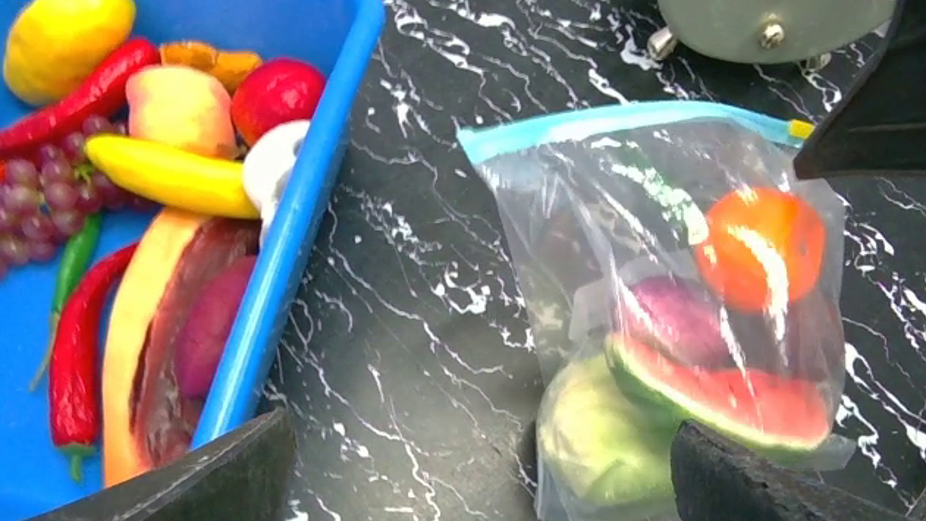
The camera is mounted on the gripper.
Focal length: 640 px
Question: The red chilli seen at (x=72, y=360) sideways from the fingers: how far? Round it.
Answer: The horizontal offset in the image from the tool tip to the red chilli seen at (x=72, y=360) is 25 cm left.

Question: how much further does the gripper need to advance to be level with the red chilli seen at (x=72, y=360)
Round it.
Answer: The axial distance from the jaws to the red chilli seen at (x=72, y=360) is 16 cm.

